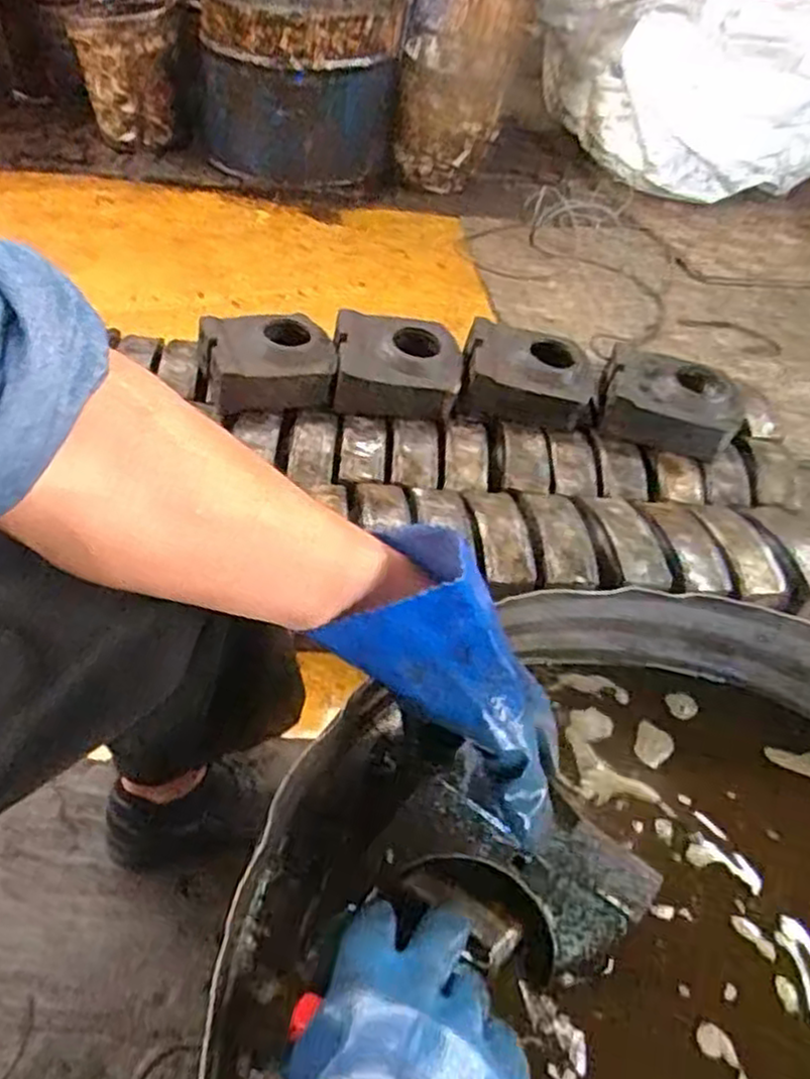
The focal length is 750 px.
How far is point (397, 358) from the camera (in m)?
1.089
